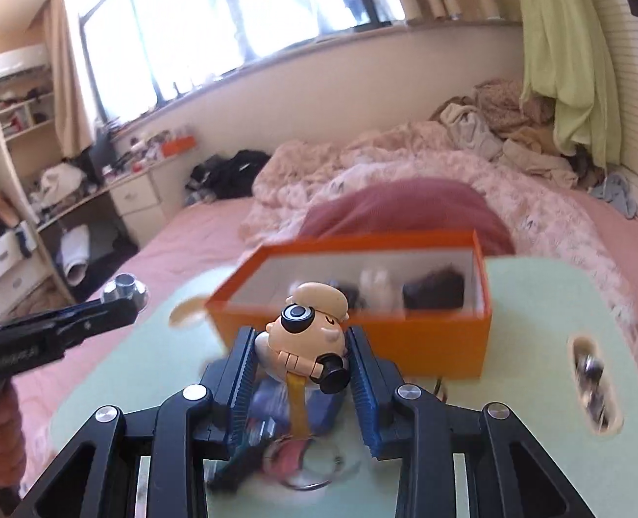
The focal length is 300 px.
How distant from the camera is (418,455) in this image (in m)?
0.05

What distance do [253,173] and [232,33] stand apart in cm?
80.9

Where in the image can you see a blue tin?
(271, 402)

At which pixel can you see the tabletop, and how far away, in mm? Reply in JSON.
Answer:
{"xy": [541, 345], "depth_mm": 204}

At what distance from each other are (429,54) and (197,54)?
1.21 metres

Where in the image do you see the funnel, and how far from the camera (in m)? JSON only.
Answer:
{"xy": [125, 289], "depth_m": 0.158}

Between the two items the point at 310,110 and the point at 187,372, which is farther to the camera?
the point at 310,110

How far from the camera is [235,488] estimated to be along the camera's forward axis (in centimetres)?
16.1

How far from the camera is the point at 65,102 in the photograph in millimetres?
1229

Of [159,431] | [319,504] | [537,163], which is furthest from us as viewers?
[537,163]

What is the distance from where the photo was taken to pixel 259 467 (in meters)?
0.18

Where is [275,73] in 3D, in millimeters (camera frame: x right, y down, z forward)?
(-194, -887, 1235)

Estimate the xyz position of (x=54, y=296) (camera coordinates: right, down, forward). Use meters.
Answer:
(-1.665, 0.247, 1.356)

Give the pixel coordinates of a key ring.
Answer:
[310, 473]

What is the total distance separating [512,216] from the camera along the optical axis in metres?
0.59

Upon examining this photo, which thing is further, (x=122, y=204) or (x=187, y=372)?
(x=122, y=204)

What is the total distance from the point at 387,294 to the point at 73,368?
0.78 metres

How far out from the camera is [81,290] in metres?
1.33

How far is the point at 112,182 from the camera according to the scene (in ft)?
4.32

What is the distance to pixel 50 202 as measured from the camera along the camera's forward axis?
4.325ft

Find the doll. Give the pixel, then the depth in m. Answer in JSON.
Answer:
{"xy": [308, 336], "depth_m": 0.100}

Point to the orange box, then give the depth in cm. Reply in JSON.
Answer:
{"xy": [399, 341], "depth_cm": 21.1}

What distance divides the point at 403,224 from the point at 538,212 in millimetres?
448
